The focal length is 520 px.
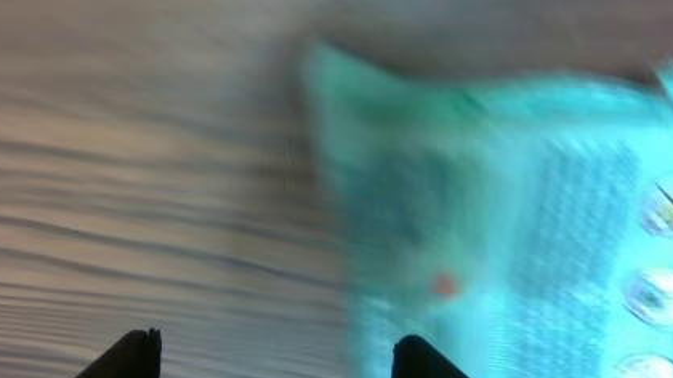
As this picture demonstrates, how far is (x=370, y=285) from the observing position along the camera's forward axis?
0.14 meters

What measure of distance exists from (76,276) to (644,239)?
14.2 cm

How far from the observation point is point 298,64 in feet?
0.40

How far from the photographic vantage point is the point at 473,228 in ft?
0.42

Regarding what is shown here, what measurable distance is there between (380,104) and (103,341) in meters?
0.10

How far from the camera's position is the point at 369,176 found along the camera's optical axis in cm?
12.8

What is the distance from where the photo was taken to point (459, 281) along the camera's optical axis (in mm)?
133

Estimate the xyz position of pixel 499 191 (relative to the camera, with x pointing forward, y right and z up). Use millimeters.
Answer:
(126, 37, 0)

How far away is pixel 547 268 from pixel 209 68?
94mm

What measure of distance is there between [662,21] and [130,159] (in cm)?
12.8

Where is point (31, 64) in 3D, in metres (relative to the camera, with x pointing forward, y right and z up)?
(0.122, -0.077, 0.031)

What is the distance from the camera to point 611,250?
0.422ft

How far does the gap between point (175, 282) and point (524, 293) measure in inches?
3.46

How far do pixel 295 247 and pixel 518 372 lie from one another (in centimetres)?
6.3

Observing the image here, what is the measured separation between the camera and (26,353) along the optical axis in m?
0.14

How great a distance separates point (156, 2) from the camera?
0.391 ft

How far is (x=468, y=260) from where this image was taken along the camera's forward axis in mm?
131

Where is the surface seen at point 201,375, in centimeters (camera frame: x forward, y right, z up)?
(14.1, -3.7, -5.1)
